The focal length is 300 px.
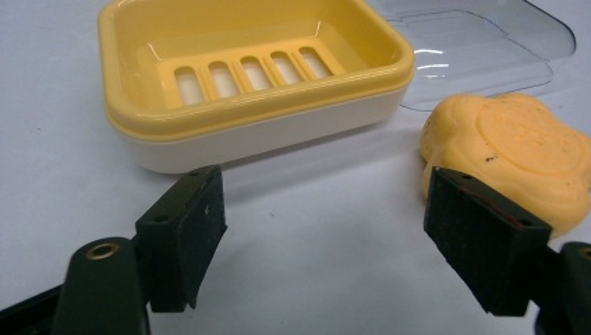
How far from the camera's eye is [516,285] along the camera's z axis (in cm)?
7.6

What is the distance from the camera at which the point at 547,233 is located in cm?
7.3

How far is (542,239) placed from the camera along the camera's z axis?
0.073 meters

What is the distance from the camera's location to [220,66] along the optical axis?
0.281 metres

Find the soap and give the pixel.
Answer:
(520,150)
